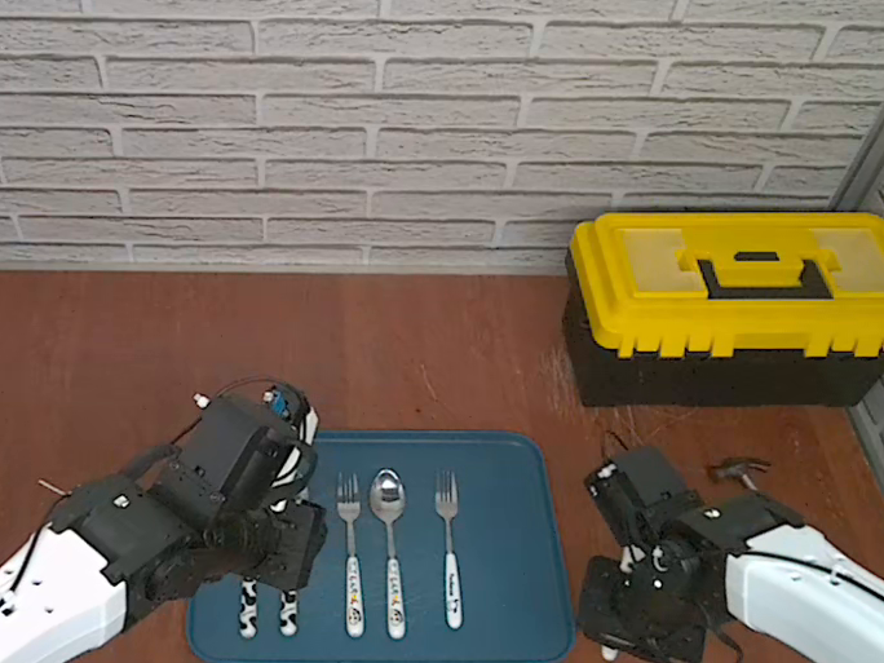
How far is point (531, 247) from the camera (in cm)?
123.4
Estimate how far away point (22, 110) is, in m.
1.093
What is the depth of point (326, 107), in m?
1.075
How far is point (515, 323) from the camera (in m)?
1.193
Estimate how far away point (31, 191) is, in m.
1.179
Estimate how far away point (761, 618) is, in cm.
59.3
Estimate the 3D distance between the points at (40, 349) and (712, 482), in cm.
79.8
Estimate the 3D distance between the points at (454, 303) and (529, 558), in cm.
37.0
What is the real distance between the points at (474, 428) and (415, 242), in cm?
28.3
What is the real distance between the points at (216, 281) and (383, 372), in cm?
26.1
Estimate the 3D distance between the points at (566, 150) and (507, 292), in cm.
19.2
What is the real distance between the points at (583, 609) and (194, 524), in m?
0.370
